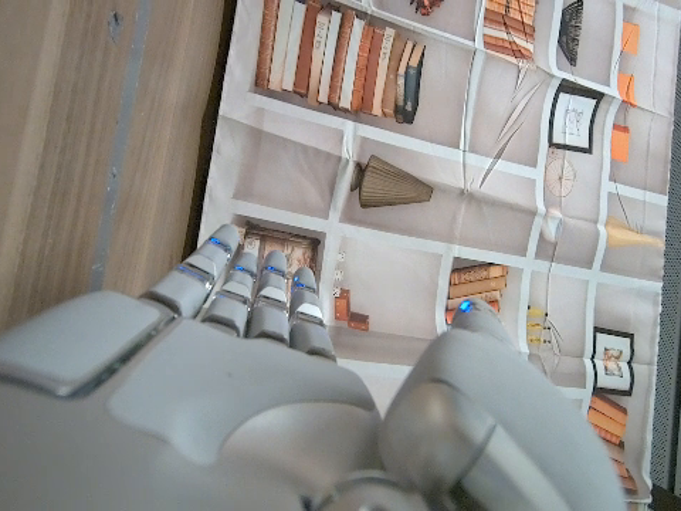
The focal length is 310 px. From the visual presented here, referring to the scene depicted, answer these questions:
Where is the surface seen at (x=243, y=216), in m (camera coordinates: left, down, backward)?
(0.139, -0.051, -0.444)

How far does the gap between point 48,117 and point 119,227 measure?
10.2cm

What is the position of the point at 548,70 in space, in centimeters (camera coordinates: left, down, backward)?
(-36.4, -30.1, -57.3)

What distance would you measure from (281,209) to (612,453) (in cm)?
71.2

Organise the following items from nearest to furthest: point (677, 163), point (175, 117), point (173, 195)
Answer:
point (175, 117)
point (173, 195)
point (677, 163)

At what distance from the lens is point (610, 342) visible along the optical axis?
593 mm

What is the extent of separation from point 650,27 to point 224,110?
818 millimetres

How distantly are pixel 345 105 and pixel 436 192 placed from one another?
0.628 feet

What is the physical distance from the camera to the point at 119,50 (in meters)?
0.20

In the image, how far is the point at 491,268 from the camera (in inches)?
21.62

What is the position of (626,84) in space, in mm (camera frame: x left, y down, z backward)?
(-539, -298, -620)

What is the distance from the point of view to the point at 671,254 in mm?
1133

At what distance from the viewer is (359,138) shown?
485 millimetres

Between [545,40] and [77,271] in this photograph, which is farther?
[545,40]

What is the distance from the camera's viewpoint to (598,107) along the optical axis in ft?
1.97

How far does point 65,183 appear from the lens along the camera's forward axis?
0.17m

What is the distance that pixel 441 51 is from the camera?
1.721 ft

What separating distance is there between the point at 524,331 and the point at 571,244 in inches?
6.69

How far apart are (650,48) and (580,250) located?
399mm

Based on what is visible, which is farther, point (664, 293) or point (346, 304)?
point (664, 293)

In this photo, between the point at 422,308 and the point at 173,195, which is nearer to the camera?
the point at 173,195

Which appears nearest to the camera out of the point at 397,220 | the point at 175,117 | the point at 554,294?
the point at 175,117

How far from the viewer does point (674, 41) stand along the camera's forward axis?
650mm
